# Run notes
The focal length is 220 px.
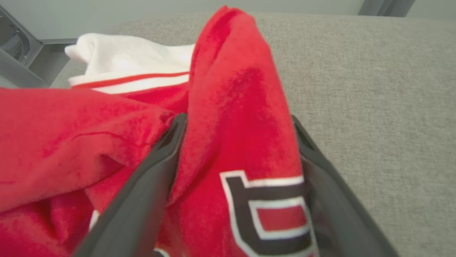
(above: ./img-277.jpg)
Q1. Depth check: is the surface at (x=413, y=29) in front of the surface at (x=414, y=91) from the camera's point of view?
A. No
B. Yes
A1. A

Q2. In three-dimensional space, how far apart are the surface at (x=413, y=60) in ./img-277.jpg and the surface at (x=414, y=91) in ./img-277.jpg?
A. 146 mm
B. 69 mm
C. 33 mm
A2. C

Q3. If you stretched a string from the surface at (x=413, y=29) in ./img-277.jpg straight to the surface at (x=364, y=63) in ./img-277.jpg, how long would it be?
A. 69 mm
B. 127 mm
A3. A

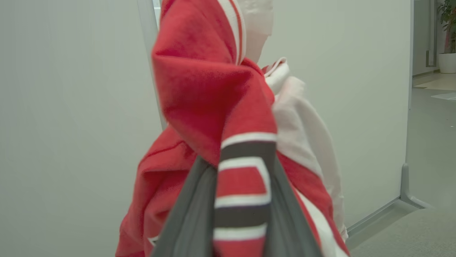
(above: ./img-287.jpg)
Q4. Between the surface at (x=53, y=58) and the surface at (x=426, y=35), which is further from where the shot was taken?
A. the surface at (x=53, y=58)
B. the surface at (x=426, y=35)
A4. B

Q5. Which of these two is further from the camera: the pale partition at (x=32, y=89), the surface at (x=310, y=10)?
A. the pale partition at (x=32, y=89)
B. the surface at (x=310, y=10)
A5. B

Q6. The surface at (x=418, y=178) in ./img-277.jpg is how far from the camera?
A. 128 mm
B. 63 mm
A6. A

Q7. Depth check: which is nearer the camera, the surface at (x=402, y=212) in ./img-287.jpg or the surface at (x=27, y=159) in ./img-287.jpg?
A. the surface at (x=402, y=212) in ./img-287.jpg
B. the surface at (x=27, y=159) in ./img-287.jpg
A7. B

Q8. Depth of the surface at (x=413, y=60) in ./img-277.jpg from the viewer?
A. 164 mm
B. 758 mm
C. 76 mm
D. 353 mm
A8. A

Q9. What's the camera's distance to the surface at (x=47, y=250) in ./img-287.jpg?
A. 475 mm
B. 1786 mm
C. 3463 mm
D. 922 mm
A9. A

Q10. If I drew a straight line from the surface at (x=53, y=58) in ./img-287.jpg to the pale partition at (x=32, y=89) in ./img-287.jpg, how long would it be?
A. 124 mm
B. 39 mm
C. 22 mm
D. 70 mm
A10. D

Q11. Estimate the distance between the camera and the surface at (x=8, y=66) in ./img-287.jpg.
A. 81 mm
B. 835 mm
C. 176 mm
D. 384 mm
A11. D

